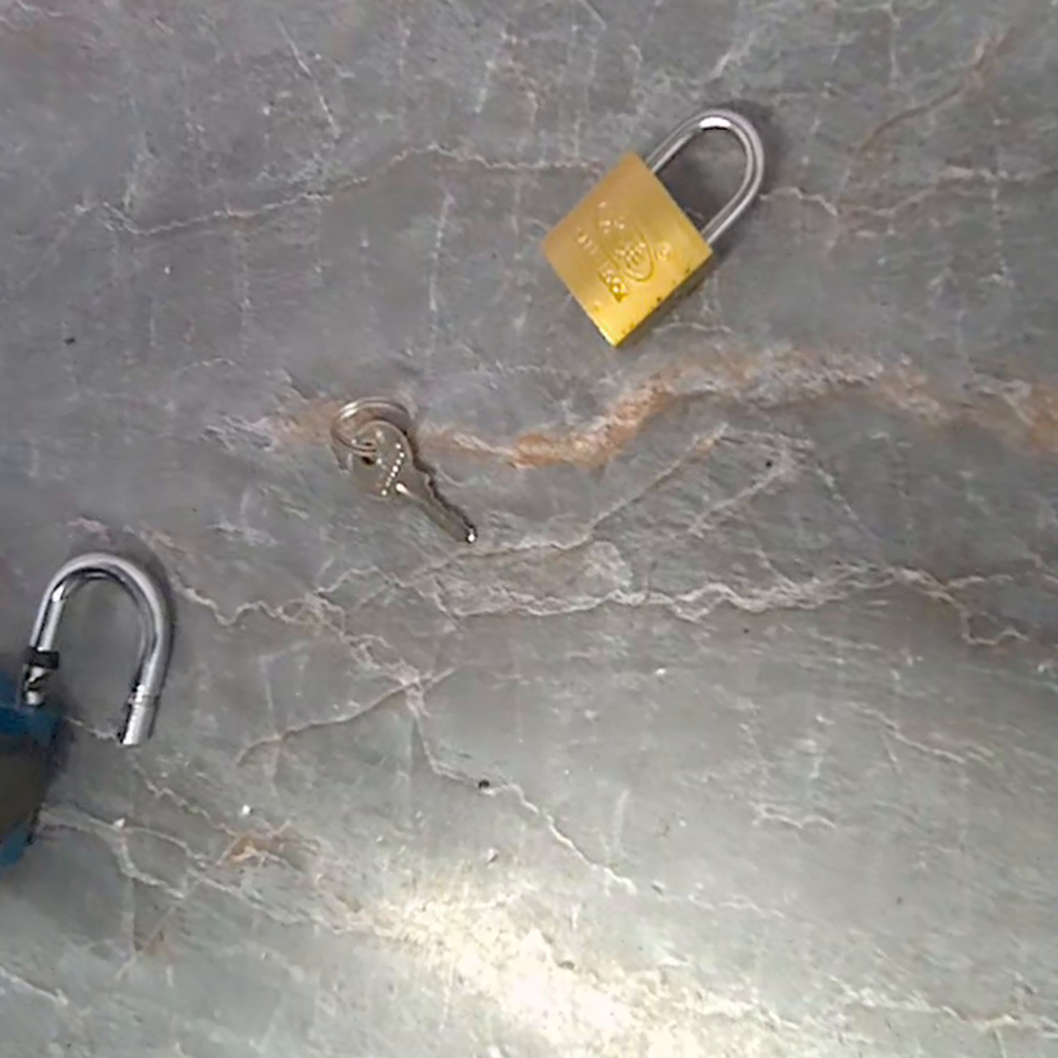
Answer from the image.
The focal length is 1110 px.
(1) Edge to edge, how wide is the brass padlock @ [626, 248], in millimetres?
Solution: Close to 24 mm.
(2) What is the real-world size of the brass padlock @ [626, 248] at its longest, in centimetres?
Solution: Around 4.3 cm long.
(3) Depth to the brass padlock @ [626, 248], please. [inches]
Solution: It's roughly 7.9 in from the lens.
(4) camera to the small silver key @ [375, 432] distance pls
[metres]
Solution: Roughly 0.226 m.
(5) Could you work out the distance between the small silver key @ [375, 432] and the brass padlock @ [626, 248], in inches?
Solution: 2.5 in
